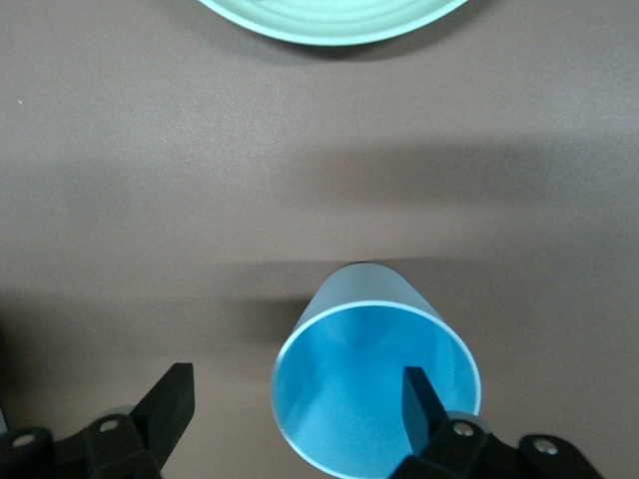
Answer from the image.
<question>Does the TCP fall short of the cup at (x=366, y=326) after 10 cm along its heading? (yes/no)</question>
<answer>No.</answer>
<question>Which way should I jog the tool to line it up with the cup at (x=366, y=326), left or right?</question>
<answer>For the cup at (x=366, y=326), it's right.</answer>
